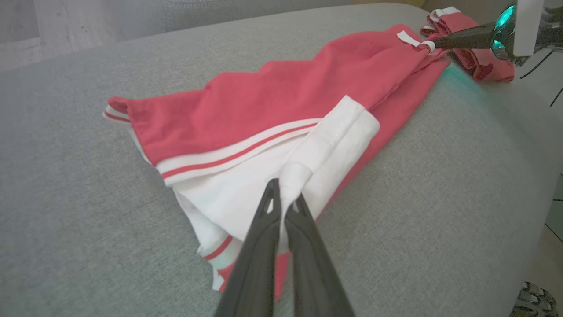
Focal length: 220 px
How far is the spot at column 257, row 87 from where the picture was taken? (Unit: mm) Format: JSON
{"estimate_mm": 183}
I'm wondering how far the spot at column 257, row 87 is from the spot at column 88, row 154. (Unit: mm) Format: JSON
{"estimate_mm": 141}
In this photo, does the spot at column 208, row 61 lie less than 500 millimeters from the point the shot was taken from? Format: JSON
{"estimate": true}
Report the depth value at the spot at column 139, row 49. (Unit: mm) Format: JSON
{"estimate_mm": 236}
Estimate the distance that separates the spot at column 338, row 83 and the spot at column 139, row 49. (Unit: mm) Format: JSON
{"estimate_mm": 225}
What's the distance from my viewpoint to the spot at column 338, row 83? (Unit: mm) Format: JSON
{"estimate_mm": 220}
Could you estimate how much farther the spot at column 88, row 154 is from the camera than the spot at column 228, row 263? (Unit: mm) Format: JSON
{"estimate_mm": 35}
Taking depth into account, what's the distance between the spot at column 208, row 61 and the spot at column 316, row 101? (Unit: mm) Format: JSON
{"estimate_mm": 132}
